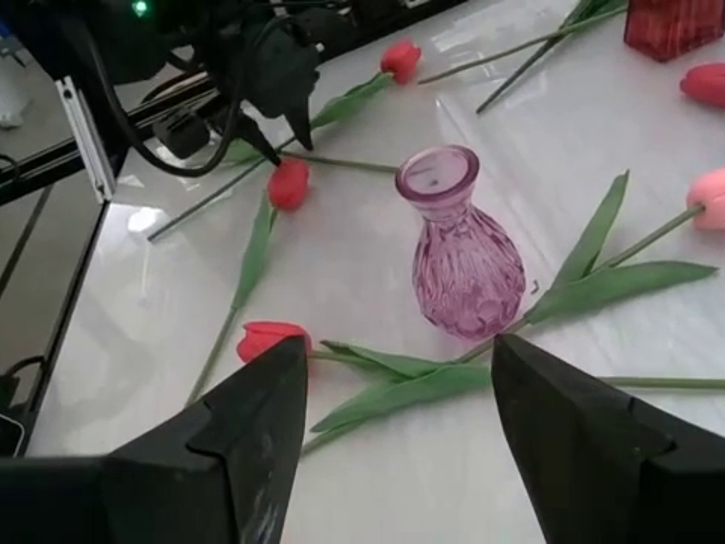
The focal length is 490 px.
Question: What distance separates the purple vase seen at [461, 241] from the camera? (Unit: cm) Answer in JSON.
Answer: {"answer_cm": 23.5}

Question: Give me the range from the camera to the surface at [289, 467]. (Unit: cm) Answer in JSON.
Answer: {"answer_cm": 8.7}

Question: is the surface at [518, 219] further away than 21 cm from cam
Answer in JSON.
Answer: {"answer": true}

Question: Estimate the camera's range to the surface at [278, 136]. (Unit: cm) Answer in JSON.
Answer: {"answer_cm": 52.1}

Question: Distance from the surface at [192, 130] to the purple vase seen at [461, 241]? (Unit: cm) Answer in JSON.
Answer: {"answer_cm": 25.4}

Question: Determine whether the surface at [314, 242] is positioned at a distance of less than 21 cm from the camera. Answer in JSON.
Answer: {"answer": false}

